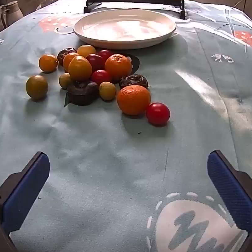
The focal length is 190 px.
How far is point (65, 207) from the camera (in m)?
0.154
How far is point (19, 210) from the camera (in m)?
0.065
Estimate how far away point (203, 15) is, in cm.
58.6
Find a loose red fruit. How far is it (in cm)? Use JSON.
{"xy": [158, 113], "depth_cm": 23.3}
